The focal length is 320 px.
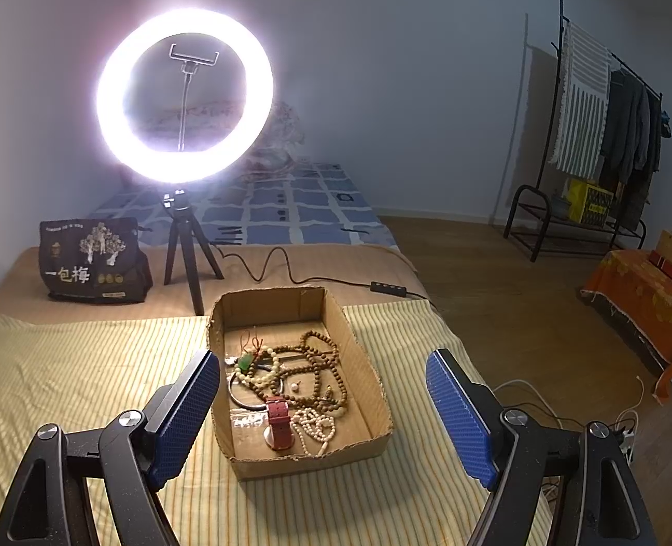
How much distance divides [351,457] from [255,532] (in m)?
0.127

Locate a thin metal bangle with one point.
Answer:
[247,403]

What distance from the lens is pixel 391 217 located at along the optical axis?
196.2 centimetres

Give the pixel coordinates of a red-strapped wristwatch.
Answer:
(278,421)

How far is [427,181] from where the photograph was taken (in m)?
1.886

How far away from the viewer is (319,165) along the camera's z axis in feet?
5.257

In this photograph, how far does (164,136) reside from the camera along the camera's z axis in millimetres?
390

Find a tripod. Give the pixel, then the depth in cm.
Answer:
[184, 93], 36.4 cm

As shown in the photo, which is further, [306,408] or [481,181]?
[481,181]

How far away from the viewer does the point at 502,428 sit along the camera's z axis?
73mm

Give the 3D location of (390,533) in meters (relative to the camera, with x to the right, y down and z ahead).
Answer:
(0.057, 0.257, 0.235)

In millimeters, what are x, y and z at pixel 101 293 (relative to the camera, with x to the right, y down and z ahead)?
(-422, 39, 463)

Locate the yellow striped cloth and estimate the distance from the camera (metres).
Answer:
(70,390), 0.305 metres

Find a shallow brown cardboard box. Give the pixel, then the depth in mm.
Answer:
(301,379), 400 mm

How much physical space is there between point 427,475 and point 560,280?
1603mm

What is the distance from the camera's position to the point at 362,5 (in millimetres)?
1280

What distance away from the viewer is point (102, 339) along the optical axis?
0.399m

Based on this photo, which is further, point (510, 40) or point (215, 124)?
point (510, 40)

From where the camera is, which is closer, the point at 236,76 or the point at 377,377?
the point at 377,377

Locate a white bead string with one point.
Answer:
(314, 429)

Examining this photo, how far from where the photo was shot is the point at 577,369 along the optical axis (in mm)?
876

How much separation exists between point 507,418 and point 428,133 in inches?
76.07

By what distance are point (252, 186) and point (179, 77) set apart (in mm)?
822
